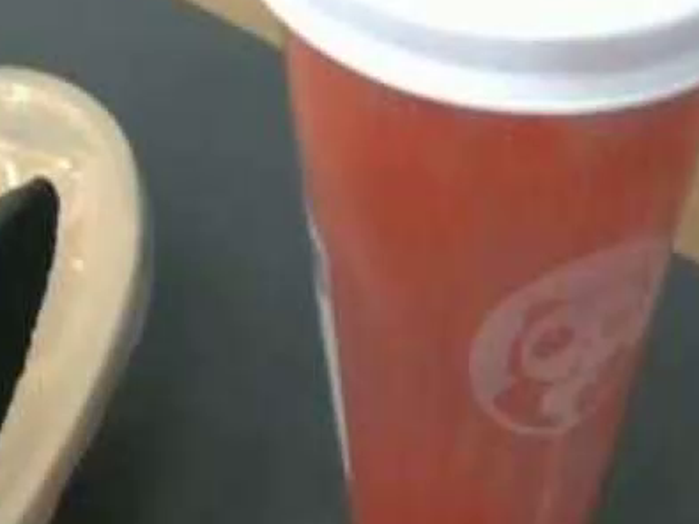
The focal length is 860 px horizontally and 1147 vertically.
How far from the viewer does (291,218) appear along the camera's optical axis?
0.34 meters

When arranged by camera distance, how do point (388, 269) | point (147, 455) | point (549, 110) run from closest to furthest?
point (549, 110)
point (388, 269)
point (147, 455)

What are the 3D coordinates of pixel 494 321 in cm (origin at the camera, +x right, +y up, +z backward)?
(2.3, -0.7, -13.7)

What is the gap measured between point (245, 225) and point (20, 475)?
148 millimetres

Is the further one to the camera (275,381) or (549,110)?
(275,381)

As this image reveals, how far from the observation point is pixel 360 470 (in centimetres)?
18.8

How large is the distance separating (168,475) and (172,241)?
81 mm

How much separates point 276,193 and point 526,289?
0.23m

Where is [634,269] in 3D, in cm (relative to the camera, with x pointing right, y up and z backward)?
(4.5, -0.1, -13.7)

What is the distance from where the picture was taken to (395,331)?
14.6 cm

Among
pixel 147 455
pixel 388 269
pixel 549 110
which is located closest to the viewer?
pixel 549 110

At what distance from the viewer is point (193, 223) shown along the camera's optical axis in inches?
13.49

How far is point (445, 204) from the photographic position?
121 millimetres

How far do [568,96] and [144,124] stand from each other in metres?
0.30

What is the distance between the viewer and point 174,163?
14.20 inches

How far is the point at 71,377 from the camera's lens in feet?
0.73

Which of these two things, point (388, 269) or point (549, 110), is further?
point (388, 269)

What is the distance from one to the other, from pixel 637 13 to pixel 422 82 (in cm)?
2.6

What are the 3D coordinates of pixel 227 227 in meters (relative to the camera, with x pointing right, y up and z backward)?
(-0.048, 0.011, -0.341)

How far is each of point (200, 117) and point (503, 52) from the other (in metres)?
0.29

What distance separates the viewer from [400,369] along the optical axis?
0.501 ft

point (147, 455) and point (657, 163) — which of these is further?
point (147, 455)

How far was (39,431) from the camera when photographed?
0.708ft
